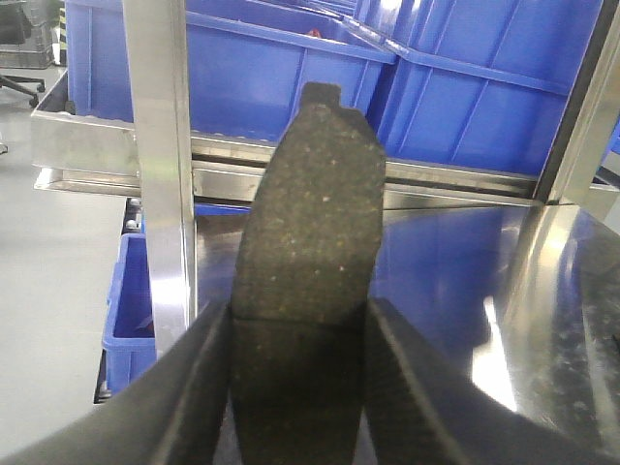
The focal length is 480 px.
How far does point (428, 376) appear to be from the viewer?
0.082m

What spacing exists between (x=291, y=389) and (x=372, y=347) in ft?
0.082

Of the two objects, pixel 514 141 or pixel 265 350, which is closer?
pixel 265 350

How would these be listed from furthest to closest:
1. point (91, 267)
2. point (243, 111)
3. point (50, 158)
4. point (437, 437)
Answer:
point (91, 267), point (243, 111), point (50, 158), point (437, 437)

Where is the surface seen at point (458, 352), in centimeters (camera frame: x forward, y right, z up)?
(46.5, 15.3, -13.6)

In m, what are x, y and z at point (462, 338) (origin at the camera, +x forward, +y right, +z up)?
(0.483, 0.163, -0.128)

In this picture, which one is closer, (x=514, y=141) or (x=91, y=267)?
(x=514, y=141)

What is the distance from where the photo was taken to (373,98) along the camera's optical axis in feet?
2.643

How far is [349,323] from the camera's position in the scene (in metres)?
0.114

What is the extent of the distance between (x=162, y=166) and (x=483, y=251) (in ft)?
1.419

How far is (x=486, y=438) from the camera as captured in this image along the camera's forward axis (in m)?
0.065

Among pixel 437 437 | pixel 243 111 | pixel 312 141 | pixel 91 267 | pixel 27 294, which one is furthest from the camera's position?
pixel 91 267

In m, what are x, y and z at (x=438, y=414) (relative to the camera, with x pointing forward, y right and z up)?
(0.071, 0.020, -0.030)

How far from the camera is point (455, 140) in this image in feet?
2.618

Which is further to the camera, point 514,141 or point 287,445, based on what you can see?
point 514,141

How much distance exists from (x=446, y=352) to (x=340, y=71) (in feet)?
1.473

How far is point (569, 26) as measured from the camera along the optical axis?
734 mm

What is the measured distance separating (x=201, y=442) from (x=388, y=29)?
32.42 inches

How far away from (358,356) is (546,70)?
79.6 cm

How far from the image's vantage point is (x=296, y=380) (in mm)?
115

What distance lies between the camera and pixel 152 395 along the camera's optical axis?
7.6 cm

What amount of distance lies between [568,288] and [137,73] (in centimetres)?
56.3

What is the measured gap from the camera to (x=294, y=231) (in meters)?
0.110
